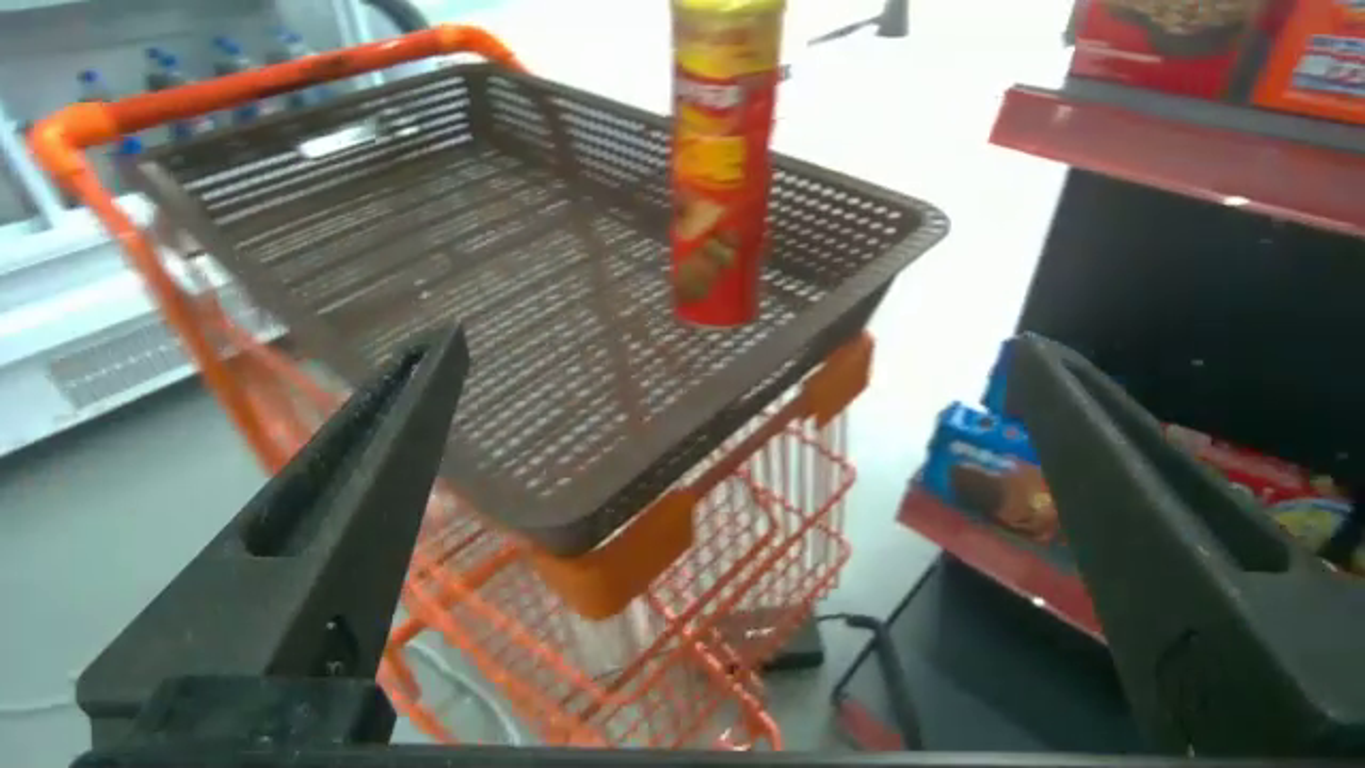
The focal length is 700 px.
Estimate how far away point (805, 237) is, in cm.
51.5
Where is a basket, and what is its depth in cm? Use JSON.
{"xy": [427, 278], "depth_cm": 54.9}
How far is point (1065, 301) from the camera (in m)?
0.720
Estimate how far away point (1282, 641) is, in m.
0.070
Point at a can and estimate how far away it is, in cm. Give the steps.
Pixel: (726, 161)
Edges: (672, 163), (771, 163)
Size in the image = 771 − 672 = 99 px
Real size ≈ 5.7 cm
Depth = focal length × real size / size in the image = 700 × 5.7 / 99 = 40.3 cm
